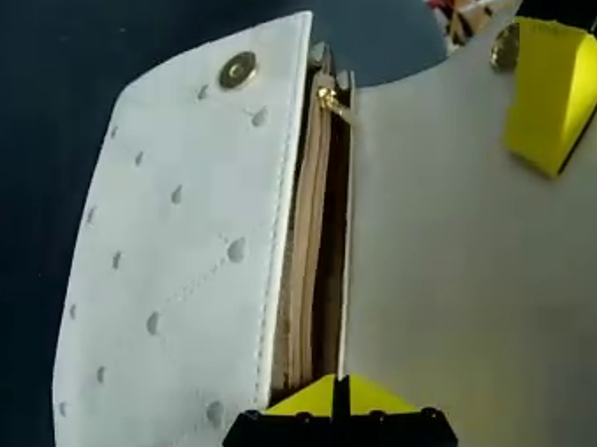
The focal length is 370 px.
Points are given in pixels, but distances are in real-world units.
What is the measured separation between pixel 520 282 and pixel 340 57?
1.194 ft

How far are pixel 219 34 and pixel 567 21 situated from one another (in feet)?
0.908

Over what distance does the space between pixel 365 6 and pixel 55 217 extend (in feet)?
1.505

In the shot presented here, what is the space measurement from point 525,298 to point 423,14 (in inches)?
26.51

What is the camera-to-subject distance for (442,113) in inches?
4.88

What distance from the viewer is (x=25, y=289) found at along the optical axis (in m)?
0.164

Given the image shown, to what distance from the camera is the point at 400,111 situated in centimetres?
14.1

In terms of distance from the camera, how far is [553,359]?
0.229ft

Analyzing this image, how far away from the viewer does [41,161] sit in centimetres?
17.9

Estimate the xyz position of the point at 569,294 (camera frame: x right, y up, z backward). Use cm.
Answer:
(6.4, -1.7, -7.1)

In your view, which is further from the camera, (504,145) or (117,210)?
(117,210)

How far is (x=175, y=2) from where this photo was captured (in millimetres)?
253

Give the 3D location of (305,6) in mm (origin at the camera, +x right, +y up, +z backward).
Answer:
(1, 239, -361)

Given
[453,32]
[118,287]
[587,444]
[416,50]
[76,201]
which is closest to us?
[587,444]

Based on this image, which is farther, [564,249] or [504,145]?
[504,145]

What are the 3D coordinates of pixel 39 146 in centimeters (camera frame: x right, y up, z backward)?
(-15.5, 4.6, -17.9)

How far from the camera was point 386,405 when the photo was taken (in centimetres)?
8.8

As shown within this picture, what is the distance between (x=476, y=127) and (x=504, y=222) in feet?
0.116

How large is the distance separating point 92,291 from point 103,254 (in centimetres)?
1.9

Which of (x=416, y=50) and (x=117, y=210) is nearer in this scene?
(x=117, y=210)

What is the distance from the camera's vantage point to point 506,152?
97 mm

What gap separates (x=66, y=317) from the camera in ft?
0.552

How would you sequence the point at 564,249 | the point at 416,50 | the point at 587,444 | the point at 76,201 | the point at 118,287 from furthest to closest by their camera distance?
the point at 416,50, the point at 76,201, the point at 118,287, the point at 564,249, the point at 587,444
